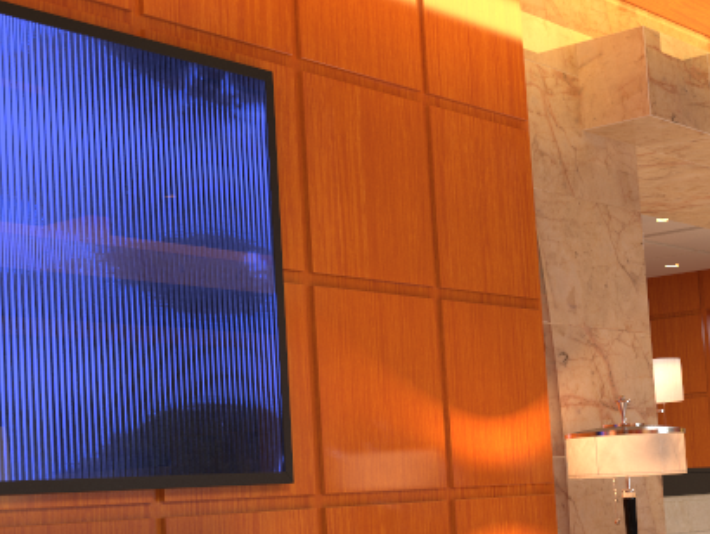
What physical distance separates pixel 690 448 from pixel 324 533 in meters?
10.1

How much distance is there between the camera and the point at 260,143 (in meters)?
5.36

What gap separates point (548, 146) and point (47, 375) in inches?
130

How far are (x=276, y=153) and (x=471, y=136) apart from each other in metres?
1.36

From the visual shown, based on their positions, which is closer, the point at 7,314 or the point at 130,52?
the point at 7,314

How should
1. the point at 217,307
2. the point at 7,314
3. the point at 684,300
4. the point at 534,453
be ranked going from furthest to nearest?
1. the point at 684,300
2. the point at 534,453
3. the point at 217,307
4. the point at 7,314

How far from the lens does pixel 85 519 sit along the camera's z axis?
4.60 meters

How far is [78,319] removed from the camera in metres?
4.59

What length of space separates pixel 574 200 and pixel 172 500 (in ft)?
9.96

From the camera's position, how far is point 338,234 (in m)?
5.72

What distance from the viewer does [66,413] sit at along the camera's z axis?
4501 millimetres

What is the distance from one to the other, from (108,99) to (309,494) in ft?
5.21

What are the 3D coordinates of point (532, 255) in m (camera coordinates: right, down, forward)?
(0.77, -0.05, 6.78)

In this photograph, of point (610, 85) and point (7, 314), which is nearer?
point (7, 314)

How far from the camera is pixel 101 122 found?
4.78 meters

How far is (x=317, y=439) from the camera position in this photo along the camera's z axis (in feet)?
18.0

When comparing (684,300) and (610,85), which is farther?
(684,300)

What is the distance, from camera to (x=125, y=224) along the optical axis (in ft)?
15.7

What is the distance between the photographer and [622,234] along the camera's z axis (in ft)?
24.7

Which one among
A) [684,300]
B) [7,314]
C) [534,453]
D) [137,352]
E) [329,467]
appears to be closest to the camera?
[7,314]

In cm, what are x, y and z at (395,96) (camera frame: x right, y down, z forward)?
(16, -68, 613)

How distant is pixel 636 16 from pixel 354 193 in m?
2.76

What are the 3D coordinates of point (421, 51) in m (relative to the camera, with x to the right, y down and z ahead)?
(0.27, -0.88, 6.35)
